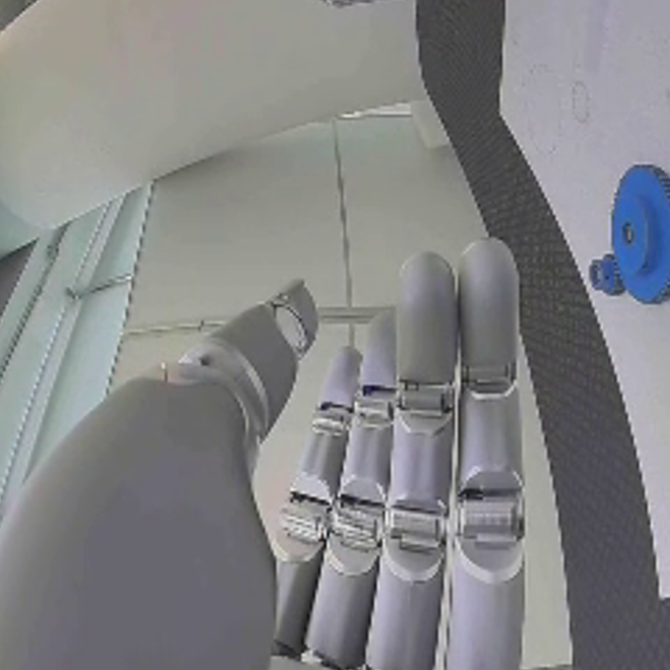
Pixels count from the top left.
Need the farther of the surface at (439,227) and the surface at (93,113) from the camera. The surface at (439,227)
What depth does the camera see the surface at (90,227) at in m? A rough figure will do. Approx. 2.0 m
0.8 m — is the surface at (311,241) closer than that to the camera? No
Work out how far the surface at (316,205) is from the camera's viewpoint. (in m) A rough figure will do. Approx. 1.6 m
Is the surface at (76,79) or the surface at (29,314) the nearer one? The surface at (76,79)
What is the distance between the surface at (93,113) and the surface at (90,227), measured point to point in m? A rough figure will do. Approx. 1.0 m
